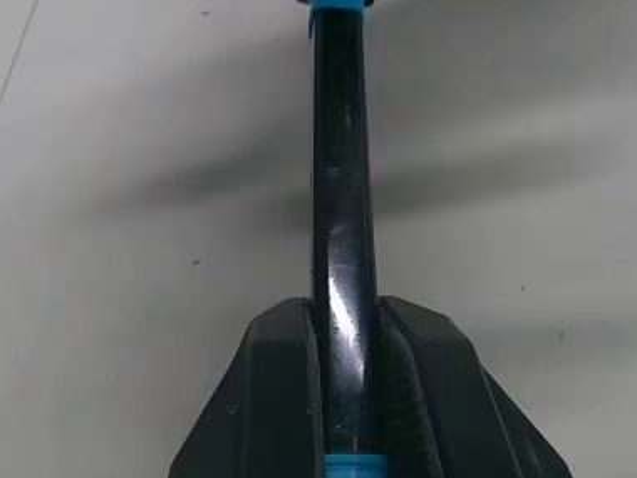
Is the spot at (354, 129) set back farther from the camera than the spot at (456, 161)? No
Tell me if the spot at (27, 188) is farther away than the spot at (560, 22). Yes
How far are the spot at (456, 161) and the spot at (354, 129) from each other? Round it. 7 cm
What's the range from the camera to the spot at (438, 356)? Round it. 8 cm
Could you check if the spot at (310, 331) is closer to the camera than 20 cm? Yes
What distance separates the spot at (560, 22) from the spot at (93, 99)? Round it. 16 cm
Could you check if the spot at (93, 99) is closer to the camera than 11 cm? No
